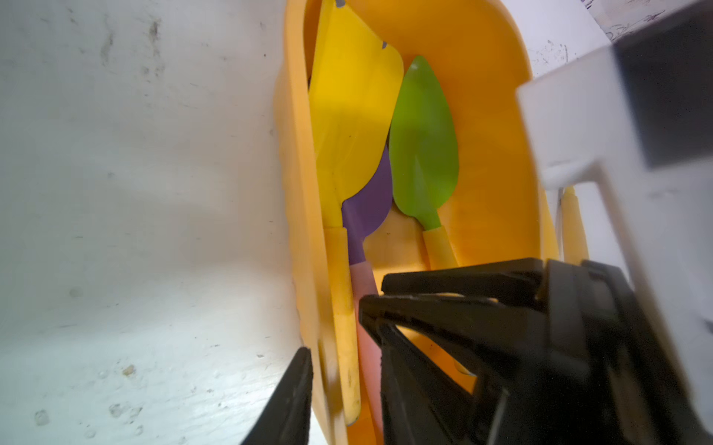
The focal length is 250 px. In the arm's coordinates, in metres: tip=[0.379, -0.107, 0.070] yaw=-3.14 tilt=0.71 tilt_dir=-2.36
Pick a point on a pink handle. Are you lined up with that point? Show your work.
Pink handle: pixel (362, 274)
Going straight down, the gripper lands at: (296, 311)
Error right in the picture ≈ 0.036 m
Error up in the picture ≈ 0.020 m
Picture right, in the arm's axes = (cos(yaw), sin(yaw)) = (cos(-3.14), sin(-3.14)) = (-1.000, -0.002)
Picture up, in the arm's axes = (-sin(yaw), cos(yaw)) = (0.002, -1.000)
Move = error right × picture right + error up × picture up = 0.036 × (-1.000, -0.002) + 0.020 × (0.002, -1.000) = (-0.036, -0.020) m
Target = tip + move = (0.379, -0.107) + (-0.036, -0.020) = (0.343, -0.127) m
Distance to move = √((-0.036)² + (-0.020)²) = 0.041 m
Lined up (within 0.02 m)? 0.041 ≥ 0.02, so no
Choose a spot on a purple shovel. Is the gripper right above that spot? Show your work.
Purple shovel: pixel (365, 209)
Going straight down, the gripper lands at: (296, 311)
Error right in the picture ≈ 0.044 m
Error up in the picture ≈ 0.058 m
Picture right, in the arm's axes = (cos(yaw), sin(yaw)) = (cos(-3.14), sin(-3.14)) = (-1.000, -0.002)
Picture up, in the arm's axes = (-sin(yaw), cos(yaw)) = (0.002, -1.000)
Move = error right × picture right + error up × picture up = 0.044 × (-1.000, -0.002) + 0.058 × (0.002, -1.000) = (-0.044, -0.058) m
Target = tip + move = (0.379, -0.107) + (-0.044, -0.058) = (0.335, -0.165) m
Distance to move = √((-0.044)² + (-0.058)²) = 0.073 m
Lined up (within 0.02 m)? 0.073 ≥ 0.02, so no
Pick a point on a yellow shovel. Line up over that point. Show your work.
Yellow shovel: pixel (357, 70)
Going straight down, the gripper lands at: (296, 311)
Error right in the picture ≈ 0.030 m
Error up in the picture ≈ 0.134 m
Picture right, in the arm's axes = (cos(yaw), sin(yaw)) = (cos(-3.14), sin(-3.14)) = (-1.000, -0.002)
Picture up, in the arm's axes = (-sin(yaw), cos(yaw)) = (0.002, -1.000)
Move = error right × picture right + error up × picture up = 0.030 × (-1.000, -0.002) + 0.134 × (0.002, -1.000) = (-0.030, -0.134) m
Target = tip + move = (0.379, -0.107) + (-0.030, -0.134) = (0.349, -0.241) m
Distance to move = √((-0.030)² + (-0.134)²) = 0.137 m
Already lined up (within 0.02 m)? 0.137 ≥ 0.02, so no
